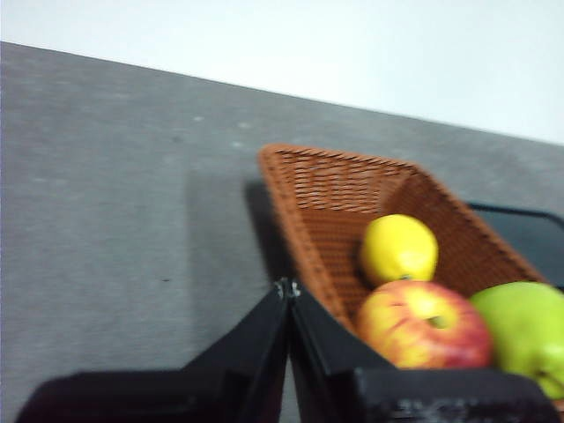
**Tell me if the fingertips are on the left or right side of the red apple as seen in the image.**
left

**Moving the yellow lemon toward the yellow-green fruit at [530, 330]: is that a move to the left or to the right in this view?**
right

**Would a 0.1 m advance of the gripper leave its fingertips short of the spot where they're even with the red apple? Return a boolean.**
false

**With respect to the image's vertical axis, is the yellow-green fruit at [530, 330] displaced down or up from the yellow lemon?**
down

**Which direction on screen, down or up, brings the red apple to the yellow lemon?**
up

